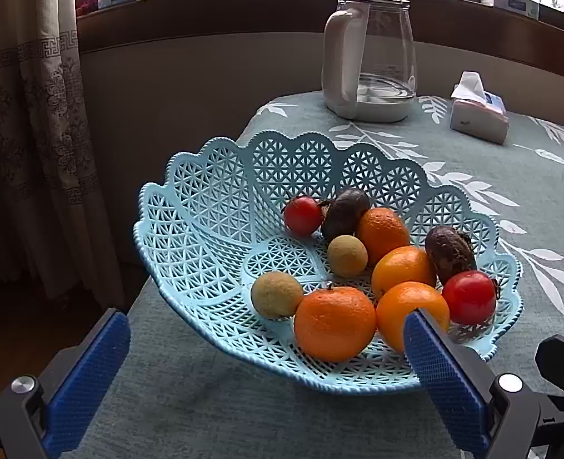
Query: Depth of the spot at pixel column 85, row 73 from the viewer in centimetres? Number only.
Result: 75.6
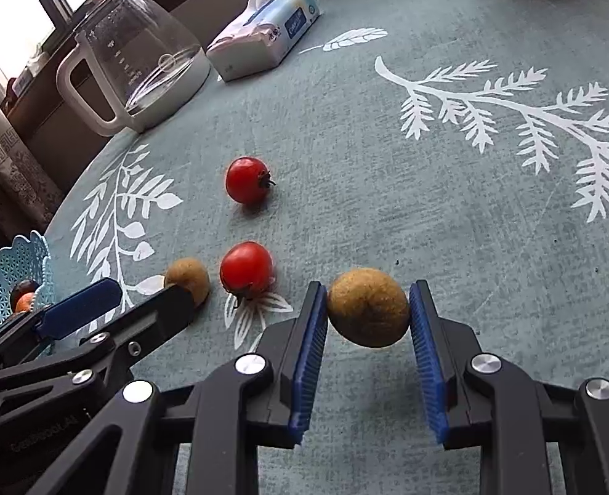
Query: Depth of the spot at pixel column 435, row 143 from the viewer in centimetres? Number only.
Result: 18.5
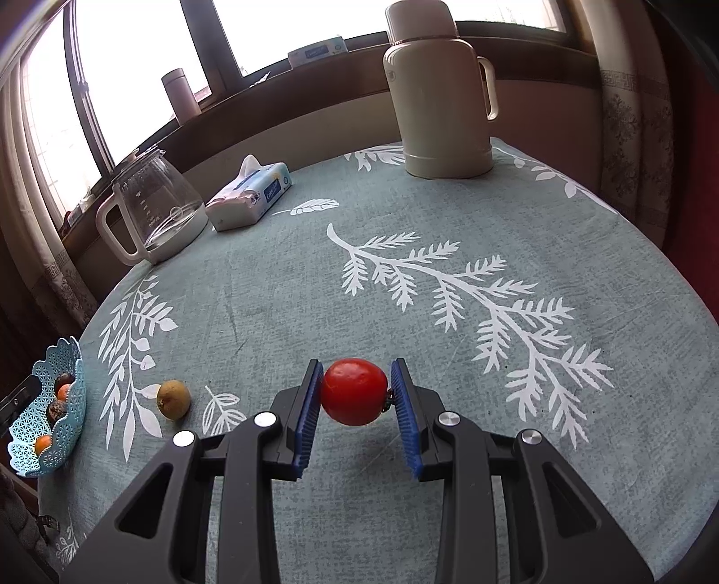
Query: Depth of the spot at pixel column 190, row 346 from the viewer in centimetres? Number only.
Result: 21.1
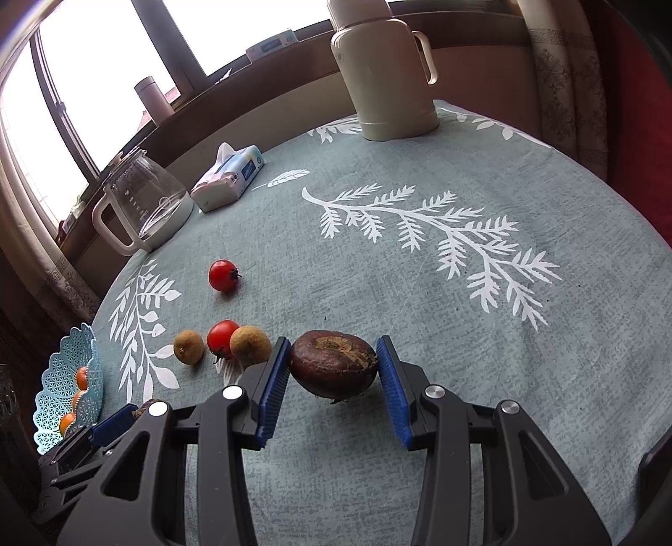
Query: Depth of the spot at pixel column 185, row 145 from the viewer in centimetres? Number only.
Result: 54.6
